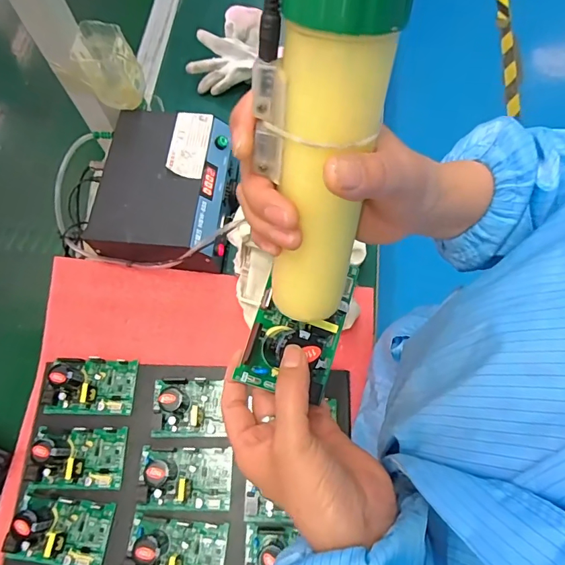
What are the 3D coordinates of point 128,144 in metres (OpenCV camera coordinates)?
(-0.212, -0.190, 0.607)

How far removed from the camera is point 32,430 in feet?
1.818

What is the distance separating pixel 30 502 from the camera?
0.508 metres

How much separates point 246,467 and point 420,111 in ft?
5.225

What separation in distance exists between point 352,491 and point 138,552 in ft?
1.095

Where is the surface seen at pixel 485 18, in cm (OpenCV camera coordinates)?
(80.7, -104.7, 175.4)

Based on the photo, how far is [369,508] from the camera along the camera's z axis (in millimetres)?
245

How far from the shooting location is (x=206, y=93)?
0.757 m

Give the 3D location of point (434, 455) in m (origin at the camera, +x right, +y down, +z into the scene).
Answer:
(0.082, 0.093, 0.238)

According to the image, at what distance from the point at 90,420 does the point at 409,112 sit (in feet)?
4.829

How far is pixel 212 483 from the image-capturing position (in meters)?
0.521

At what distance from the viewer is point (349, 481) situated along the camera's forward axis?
24.7cm

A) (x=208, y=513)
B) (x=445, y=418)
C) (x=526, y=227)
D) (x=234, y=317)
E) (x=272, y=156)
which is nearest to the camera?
(x=272, y=156)

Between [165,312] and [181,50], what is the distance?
0.448 metres

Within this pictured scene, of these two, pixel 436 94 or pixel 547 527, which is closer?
pixel 547 527

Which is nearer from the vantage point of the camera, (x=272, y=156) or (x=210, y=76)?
(x=272, y=156)

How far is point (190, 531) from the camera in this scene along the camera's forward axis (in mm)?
503

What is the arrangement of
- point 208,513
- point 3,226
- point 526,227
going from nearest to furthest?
point 526,227 → point 208,513 → point 3,226

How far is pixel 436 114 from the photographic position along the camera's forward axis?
1.610 m

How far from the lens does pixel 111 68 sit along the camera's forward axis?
0.549 m

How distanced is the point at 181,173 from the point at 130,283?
0.537 feet

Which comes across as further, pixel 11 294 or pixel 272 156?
pixel 11 294

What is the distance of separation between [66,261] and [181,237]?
0.566ft
